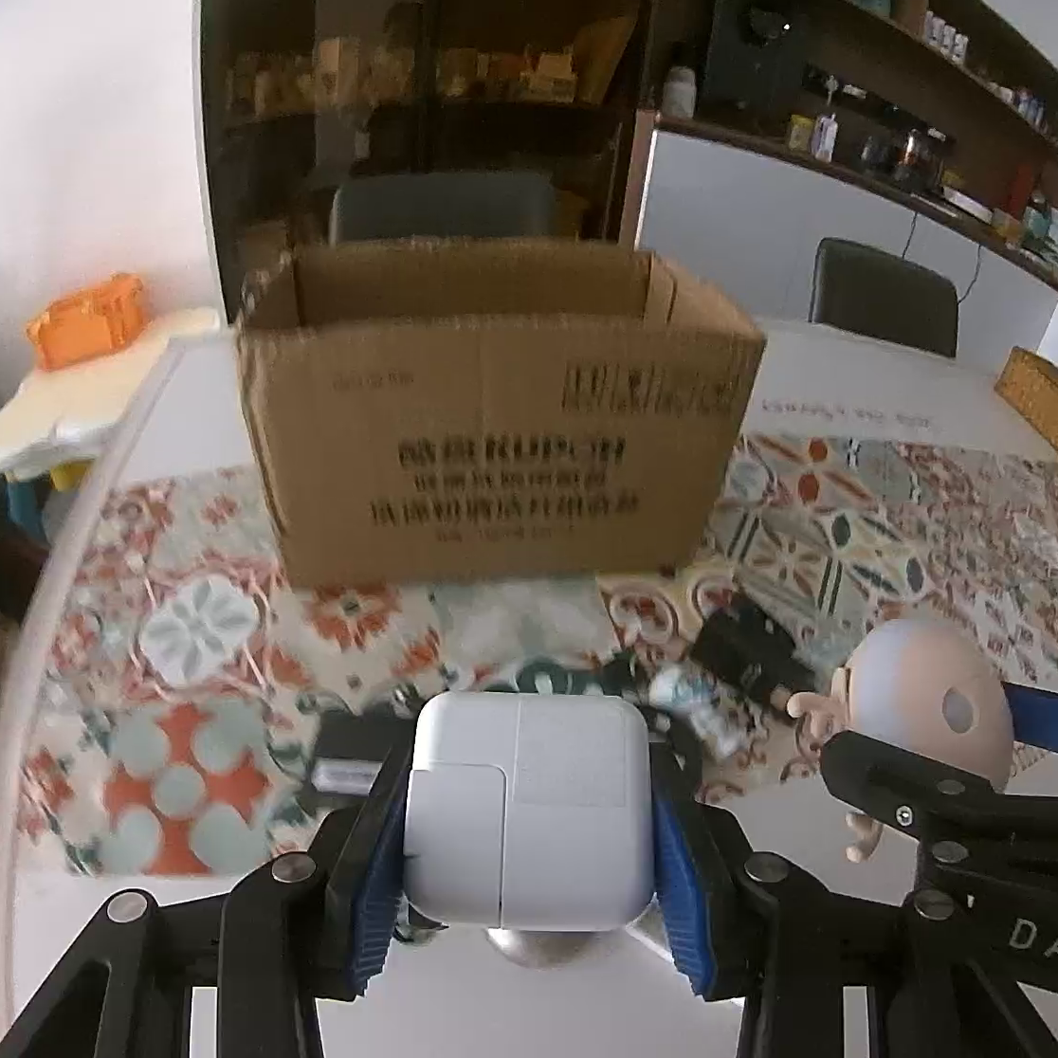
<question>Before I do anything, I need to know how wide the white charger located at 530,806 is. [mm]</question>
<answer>44 mm</answer>
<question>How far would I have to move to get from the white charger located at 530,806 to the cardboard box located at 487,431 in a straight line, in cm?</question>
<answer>18.3 cm</answer>
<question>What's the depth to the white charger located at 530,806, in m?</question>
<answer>0.098 m</answer>
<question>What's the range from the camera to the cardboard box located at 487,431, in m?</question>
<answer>0.242 m</answer>
